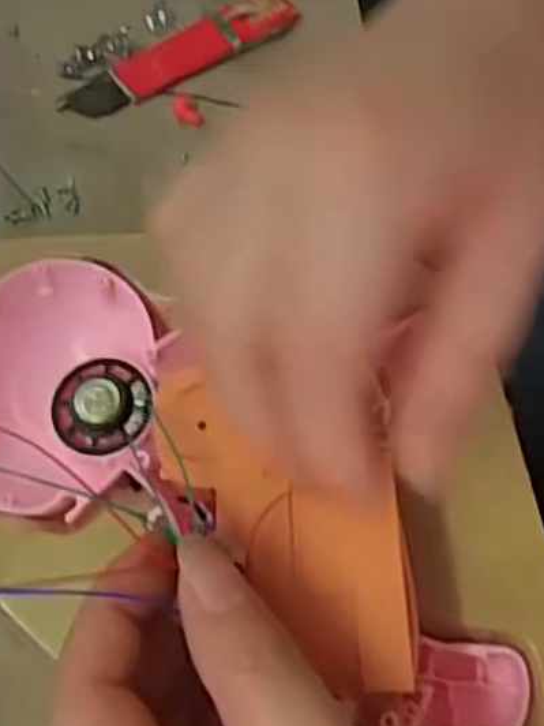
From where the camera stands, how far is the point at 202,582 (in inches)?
7.13

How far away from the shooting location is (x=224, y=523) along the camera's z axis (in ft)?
0.673

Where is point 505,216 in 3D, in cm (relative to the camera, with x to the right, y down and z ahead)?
(4.5, -2.9, 16.3)

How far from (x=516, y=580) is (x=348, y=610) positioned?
0.060 metres

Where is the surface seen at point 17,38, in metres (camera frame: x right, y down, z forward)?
(-0.108, -0.137, 0.340)

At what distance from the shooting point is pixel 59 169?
317 millimetres

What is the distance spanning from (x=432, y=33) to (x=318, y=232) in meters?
0.052

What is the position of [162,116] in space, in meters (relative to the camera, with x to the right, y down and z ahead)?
(-0.044, -0.098, 0.328)

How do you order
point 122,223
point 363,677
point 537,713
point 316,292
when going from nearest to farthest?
1. point 316,292
2. point 363,677
3. point 537,713
4. point 122,223

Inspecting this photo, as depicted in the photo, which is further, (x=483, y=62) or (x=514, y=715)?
(x=514, y=715)

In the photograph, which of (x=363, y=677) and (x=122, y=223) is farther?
(x=122, y=223)

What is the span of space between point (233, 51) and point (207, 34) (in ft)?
0.045

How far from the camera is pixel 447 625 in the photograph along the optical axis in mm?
239

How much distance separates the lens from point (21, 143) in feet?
1.046

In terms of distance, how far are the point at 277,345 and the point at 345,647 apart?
3.16 inches

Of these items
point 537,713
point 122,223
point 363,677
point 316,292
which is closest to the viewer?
point 316,292

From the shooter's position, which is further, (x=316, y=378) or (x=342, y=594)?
(x=342, y=594)

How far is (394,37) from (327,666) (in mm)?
138

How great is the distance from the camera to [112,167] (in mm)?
319

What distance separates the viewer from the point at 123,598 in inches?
6.95

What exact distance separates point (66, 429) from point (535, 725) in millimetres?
143

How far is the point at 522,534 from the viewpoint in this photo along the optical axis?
0.241 metres

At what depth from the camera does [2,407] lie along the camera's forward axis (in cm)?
24.8
